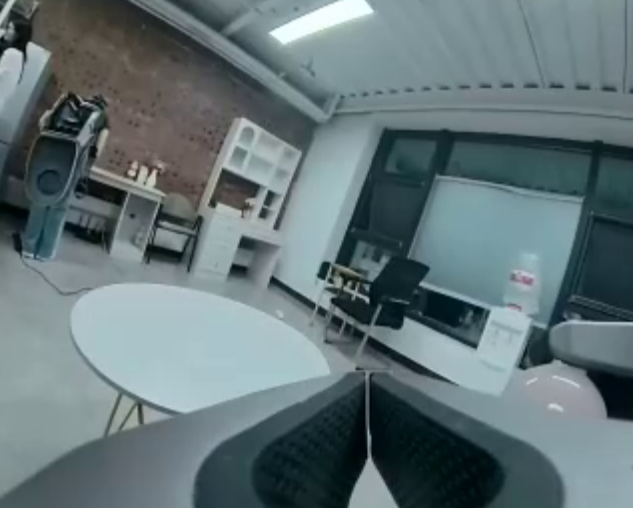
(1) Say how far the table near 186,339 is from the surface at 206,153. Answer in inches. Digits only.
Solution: 141.9
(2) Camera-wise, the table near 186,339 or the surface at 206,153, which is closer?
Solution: table near 186,339
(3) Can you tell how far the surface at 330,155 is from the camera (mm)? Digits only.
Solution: 4160
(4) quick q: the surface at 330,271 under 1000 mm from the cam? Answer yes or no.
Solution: no
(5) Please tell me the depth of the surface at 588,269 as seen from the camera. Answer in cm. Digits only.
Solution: 201.1
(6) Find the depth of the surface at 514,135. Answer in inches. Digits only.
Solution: 105.9
